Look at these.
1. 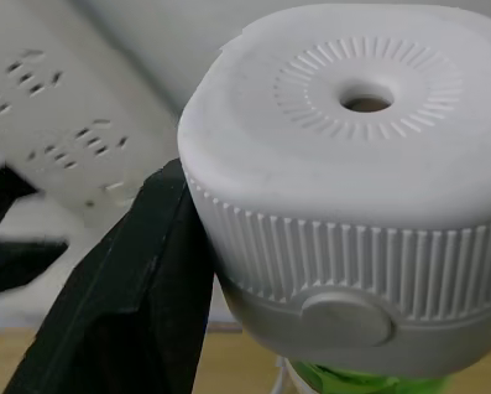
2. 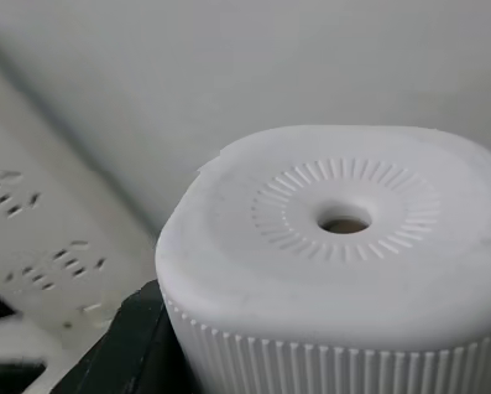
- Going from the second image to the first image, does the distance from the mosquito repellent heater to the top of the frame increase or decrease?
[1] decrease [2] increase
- [1] decrease
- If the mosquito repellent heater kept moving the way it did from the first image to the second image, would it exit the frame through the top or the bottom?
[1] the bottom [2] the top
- [1] the bottom
